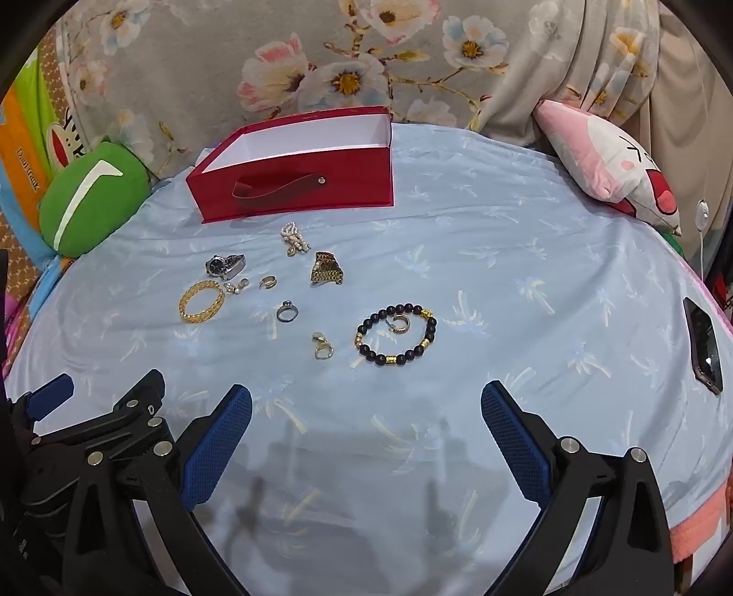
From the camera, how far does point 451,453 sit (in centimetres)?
16.3

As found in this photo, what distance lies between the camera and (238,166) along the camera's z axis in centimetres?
34.0

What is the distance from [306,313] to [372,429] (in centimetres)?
12.3

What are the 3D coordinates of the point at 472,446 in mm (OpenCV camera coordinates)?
(69, 92, 164)

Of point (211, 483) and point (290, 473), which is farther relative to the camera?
point (290, 473)

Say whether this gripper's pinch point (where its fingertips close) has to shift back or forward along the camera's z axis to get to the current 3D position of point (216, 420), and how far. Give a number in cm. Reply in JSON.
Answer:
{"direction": "back", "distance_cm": 4.9}

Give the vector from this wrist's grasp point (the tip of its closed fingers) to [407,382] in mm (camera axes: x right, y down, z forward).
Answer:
(28, 18, 74)

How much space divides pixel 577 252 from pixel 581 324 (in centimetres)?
14.3

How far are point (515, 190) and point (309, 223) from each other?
1.192 feet

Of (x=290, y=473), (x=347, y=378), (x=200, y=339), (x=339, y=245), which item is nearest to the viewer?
(x=290, y=473)

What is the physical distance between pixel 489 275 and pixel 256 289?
0.801 ft

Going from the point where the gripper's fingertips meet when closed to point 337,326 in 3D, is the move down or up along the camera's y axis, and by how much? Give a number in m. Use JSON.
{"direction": "up", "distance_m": 0.021}

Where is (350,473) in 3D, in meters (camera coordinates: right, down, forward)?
(-0.011, 0.105, 0.159)

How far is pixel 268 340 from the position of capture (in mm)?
236

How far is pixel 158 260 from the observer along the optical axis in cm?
35.0

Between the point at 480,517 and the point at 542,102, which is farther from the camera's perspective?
the point at 542,102

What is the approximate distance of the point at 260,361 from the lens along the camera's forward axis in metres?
0.221

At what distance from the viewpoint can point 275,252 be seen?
0.327m

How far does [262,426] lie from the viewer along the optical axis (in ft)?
0.597

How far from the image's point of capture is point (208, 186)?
362 mm

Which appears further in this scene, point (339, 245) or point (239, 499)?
point (339, 245)

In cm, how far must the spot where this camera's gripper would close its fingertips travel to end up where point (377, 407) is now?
7.0

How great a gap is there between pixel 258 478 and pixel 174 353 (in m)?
0.154

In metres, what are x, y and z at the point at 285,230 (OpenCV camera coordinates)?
(-0.108, -0.101, 0.350)

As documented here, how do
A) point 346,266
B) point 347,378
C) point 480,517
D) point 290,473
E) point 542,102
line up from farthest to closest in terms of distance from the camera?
point 542,102 > point 346,266 > point 347,378 > point 290,473 > point 480,517

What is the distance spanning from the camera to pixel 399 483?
0.153 m

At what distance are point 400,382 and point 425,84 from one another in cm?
66.7
